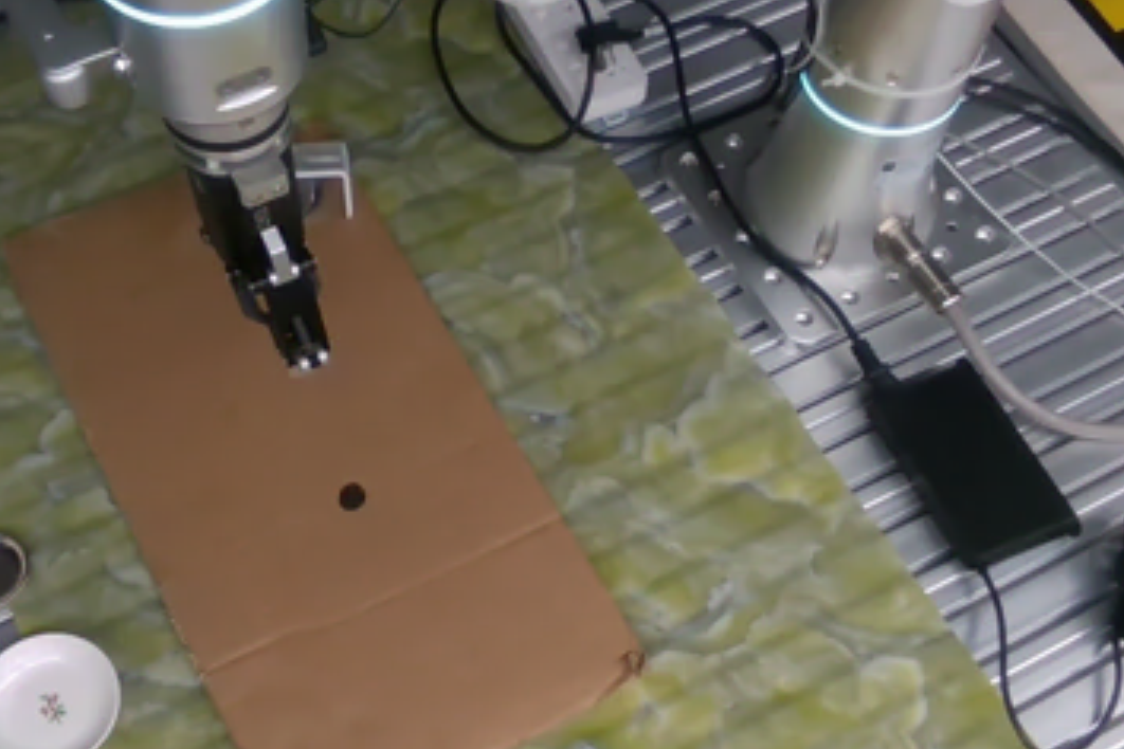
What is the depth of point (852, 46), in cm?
103.8
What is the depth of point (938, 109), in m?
1.08
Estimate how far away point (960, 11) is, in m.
0.99
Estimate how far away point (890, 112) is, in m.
1.07
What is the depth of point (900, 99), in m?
1.06
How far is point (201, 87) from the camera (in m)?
0.73
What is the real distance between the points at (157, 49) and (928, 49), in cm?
55.9
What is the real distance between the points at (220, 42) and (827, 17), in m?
0.52
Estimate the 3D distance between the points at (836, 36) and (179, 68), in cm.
52.7
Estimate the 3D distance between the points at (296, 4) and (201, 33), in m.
0.06
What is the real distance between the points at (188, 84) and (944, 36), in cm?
54.7
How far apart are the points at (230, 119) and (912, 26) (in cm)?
50.1
